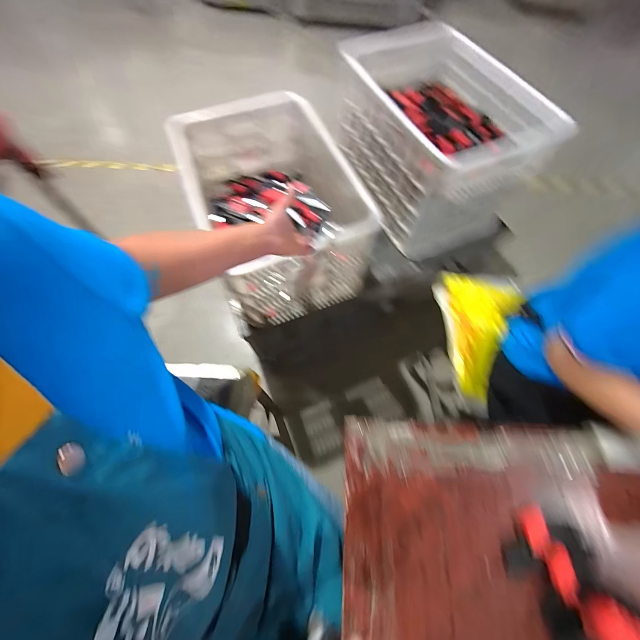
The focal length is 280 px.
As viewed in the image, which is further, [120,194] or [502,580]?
[120,194]

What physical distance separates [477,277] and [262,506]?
877 millimetres

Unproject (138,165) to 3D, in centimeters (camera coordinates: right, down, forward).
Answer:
(-107.2, -91.2, 168.1)

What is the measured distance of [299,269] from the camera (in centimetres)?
74.3

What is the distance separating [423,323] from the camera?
1588 millimetres

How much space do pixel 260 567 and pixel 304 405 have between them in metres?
0.861

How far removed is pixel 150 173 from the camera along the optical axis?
169.2 cm

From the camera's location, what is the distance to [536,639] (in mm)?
367

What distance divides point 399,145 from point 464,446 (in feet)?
2.682

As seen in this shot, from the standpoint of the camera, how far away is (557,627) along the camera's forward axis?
0.365 metres

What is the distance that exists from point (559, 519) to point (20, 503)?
0.633 m

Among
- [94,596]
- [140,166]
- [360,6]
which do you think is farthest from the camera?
[360,6]

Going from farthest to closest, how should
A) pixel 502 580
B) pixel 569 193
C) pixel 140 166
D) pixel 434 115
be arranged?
pixel 140 166 → pixel 569 193 → pixel 434 115 → pixel 502 580

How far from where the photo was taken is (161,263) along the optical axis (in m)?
0.404

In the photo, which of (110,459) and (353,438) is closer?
(110,459)

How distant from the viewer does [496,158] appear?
72.7cm

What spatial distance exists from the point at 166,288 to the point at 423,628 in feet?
1.973

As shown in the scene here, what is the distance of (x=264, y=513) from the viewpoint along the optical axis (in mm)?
377

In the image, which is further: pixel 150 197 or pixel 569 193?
pixel 150 197

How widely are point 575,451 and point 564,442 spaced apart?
0.056ft

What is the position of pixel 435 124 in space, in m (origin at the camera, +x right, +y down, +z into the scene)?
(0.368, -0.622, 0.906)

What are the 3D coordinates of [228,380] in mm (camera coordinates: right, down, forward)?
(-191, 127, 596)

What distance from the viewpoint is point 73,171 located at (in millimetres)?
1637
